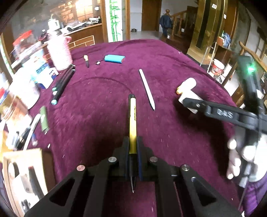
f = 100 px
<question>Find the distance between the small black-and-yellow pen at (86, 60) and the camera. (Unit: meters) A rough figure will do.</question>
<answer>Maybe 0.33 m.</answer>
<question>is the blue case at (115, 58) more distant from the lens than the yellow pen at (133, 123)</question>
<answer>Yes.</answer>
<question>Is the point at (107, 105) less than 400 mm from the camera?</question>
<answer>Yes.</answer>
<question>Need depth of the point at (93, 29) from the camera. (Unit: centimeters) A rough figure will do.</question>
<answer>I'd say 71 cm.</answer>
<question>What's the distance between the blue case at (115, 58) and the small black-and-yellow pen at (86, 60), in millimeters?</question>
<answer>Around 119 mm, point to point.</answer>
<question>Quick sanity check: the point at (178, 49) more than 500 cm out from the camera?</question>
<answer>No.</answer>
